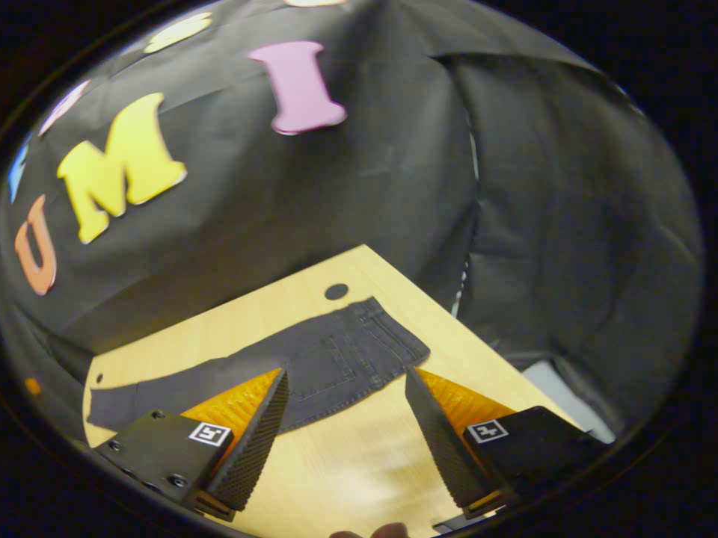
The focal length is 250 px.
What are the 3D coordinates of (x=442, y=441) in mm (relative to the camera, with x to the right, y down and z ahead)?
(36, 79, 70)

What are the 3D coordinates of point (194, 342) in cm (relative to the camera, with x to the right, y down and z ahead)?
(-35.8, 18.3, 41.3)

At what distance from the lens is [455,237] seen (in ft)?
2.453

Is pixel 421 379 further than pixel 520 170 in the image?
No

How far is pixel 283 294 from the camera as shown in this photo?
0.508 metres

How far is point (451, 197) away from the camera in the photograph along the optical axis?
2.142ft

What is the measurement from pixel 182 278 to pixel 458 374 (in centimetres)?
57.6

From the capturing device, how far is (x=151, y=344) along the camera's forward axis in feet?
1.380

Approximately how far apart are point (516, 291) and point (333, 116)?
88.2cm

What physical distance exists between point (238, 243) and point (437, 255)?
57.6 cm

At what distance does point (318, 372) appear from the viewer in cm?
31.1

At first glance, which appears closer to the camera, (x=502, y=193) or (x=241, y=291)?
(x=241, y=291)

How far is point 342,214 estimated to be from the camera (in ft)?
1.838

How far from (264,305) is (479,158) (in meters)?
0.768

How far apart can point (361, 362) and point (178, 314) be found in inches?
19.42

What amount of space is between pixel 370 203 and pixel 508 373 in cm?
50.7

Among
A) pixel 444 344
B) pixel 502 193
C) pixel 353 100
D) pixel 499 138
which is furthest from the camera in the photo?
pixel 502 193

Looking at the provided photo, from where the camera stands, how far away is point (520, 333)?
0.843m

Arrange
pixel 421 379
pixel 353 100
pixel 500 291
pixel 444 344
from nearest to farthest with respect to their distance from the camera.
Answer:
1. pixel 421 379
2. pixel 444 344
3. pixel 353 100
4. pixel 500 291

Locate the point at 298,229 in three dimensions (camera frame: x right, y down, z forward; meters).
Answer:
(-0.136, -0.102, 0.526)

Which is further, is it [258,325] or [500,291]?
[500,291]

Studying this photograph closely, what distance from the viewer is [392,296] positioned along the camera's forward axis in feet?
1.440

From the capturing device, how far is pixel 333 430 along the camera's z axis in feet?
0.746
